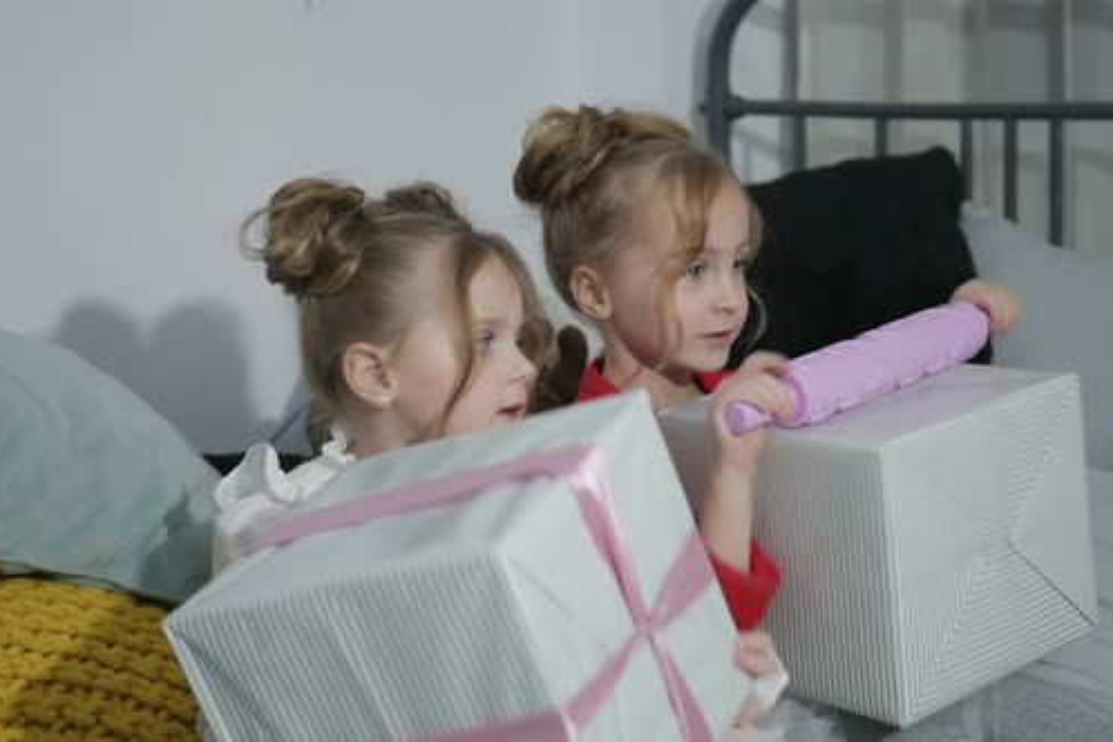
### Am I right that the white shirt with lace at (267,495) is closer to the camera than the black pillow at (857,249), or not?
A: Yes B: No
A: Yes

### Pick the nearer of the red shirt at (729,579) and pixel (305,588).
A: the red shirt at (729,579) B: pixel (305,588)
B: pixel (305,588)

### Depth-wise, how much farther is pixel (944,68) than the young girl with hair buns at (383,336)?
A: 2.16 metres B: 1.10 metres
B: 1.10 metres

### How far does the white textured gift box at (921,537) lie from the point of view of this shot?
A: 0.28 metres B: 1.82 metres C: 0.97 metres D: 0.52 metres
B: 1.82 metres

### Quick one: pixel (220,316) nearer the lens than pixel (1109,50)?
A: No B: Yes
B: Yes

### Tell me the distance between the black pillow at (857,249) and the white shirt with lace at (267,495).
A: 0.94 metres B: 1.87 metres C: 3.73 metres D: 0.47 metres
A: 0.94 metres

